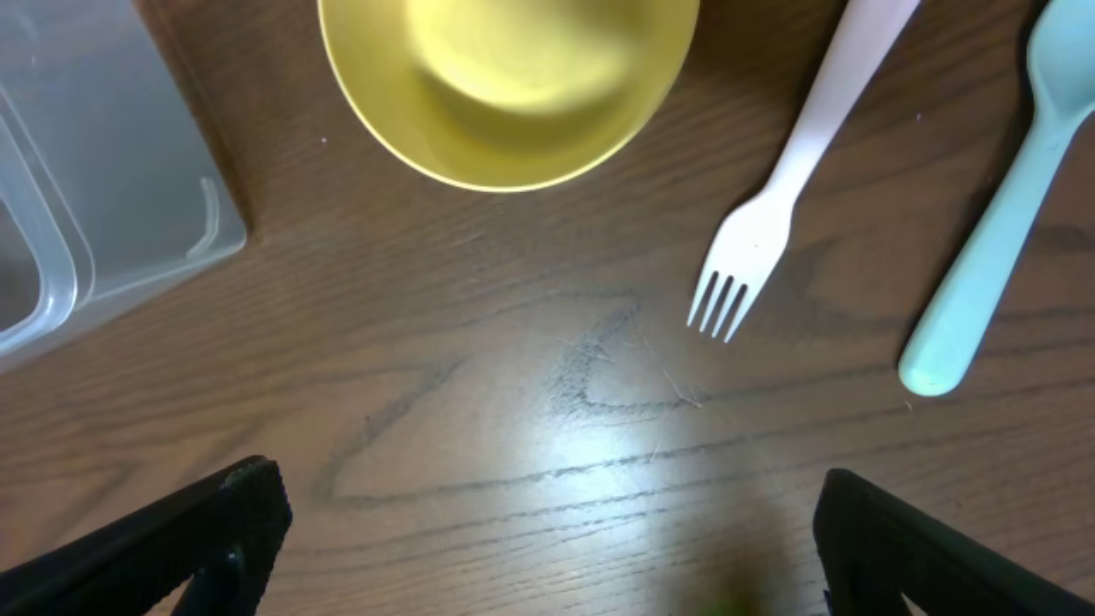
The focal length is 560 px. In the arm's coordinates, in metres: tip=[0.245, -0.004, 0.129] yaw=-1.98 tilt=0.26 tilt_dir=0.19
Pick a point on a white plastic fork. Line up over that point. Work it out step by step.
White plastic fork: pixel (746, 248)
Where the gripper would land: (594, 316)
Offset right in the image ≈ 0.058 m
Offset up in the image ≈ 0.030 m
Image right, in the arm's axes = (cos(yaw), sin(yaw)) = (cos(-1.98), sin(-1.98)) = (-0.398, -0.917)
Image up, in the arm's axes = (-sin(yaw), cos(yaw)) = (0.917, -0.398)
Move = offset right × image right + offset up × image up = 0.058 × (-0.398, -0.917) + 0.030 × (0.917, -0.398) = (0.004, -0.065) m
New position = tip + move = (0.245, -0.004) + (0.004, -0.065) = (0.249, -0.069) m
Distance to move = √(0.004² + (-0.065)²) = 0.065 m
Lined up before moving (within 0.02 m)? 0.065 ≥ 0.02, so no
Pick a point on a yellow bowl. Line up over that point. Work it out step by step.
Yellow bowl: pixel (503, 88)
Where the gripper would land: (594, 316)
Offset right in the image ≈ -0.037 m
Offset up in the image ≈ 0.091 m
Image right, in the arm's axes = (cos(yaw), sin(yaw)) = (cos(-1.98), sin(-1.98)) = (-0.398, -0.917)
Image up, in the arm's axes = (-sin(yaw), cos(yaw)) = (0.917, -0.398)
Move = offset right × image right + offset up × image up = -0.037 × (-0.398, -0.917) + 0.091 × (0.917, -0.398) = (0.098, -0.002) m
New position = tip + move = (0.245, -0.004) + (0.098, -0.002) = (0.343, -0.006) m
Distance to move = √(0.098² + (-0.002)²) = 0.098 m
Lined up before moving (within 0.02 m)? 0.098 ≥ 0.02, so no
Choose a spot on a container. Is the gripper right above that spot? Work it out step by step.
Container: pixel (120, 219)
Where the gripper would land: (594, 316)
Offset right in the image ≈ -0.134 m
Offset up in the image ≈ 0.043 m
Image right, in the arm's axes = (cos(yaw), sin(yaw)) = (cos(-1.98), sin(-1.98)) = (-0.398, -0.917)
Image up, in the arm's axes = (-sin(yaw), cos(yaw)) = (0.917, -0.398)
Move = offset right × image right + offset up × image up = -0.134 × (-0.398, -0.917) + 0.043 × (0.917, -0.398) = (0.093, 0.106) m
New position = tip + move = (0.245, -0.004) + (0.093, 0.106) = (0.338, 0.102) m
Distance to move = √(0.093² + 0.106²) = 0.141 m
Lined up (within 0.02 m)? 0.141 ≥ 0.02, so no
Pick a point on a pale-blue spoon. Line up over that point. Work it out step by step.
Pale-blue spoon: pixel (941, 349)
Where the gripper would land: (594, 316)
Offset right in the image ≈ 0.132 m
Offset up in the image ≈ -0.006 m
Image right, in the arm's axes = (cos(yaw), sin(yaw)) = (cos(-1.98), sin(-1.98)) = (-0.398, -0.917)
Image up, in the arm's axes = (-sin(yaw), cos(yaw)) = (0.917, -0.398)
Move = offset right × image right + offset up × image up = 0.132 × (-0.398, -0.917) + (-0.006) × (0.917, -0.398) = (-0.058, -0.119) m
New position = tip + move = (0.245, -0.004) + (-0.058, -0.119) = (0.187, -0.123) m
Distance to move = √((-0.058)² + (-0.119)²) = 0.132 m
Lined up before moving (within 0.02 m)? 0.132 ≥ 0.02, so no
